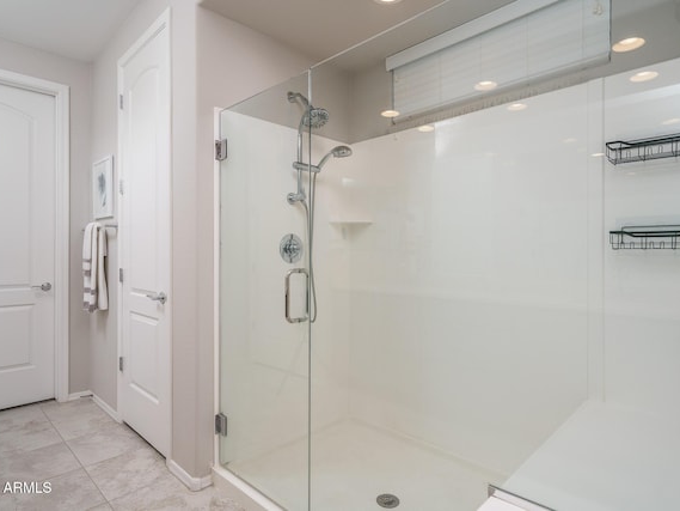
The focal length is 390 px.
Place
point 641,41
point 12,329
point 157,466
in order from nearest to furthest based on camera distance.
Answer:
point 641,41
point 157,466
point 12,329

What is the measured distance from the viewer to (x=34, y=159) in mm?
3093

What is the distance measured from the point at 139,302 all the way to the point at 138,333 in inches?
7.9

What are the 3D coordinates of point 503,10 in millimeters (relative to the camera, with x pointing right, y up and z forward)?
(696, 1041, 1657)

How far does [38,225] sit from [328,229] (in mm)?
2453

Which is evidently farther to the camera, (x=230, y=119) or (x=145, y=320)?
(x=145, y=320)

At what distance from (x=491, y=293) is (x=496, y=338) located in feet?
0.75

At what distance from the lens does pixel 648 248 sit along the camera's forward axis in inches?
58.6

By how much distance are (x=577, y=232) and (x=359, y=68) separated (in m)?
1.35

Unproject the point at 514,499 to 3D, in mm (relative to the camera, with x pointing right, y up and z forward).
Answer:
(508, -710, 1136)

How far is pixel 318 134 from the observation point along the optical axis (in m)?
2.07

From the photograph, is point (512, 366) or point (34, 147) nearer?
point (512, 366)

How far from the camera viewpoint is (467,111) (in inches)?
78.4

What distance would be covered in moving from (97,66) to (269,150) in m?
2.21

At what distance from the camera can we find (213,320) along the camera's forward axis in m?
2.08

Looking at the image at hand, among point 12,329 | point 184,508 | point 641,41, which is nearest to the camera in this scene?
point 641,41

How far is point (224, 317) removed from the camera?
6.90 feet

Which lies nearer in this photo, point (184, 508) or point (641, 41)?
point (641, 41)

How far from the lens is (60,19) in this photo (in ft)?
8.66

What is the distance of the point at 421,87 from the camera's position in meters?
2.11

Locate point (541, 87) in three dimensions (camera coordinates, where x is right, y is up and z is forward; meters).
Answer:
(0.92, 0.76, 1.78)

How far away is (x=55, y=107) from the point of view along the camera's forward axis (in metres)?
3.17

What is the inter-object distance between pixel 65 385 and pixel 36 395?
196mm
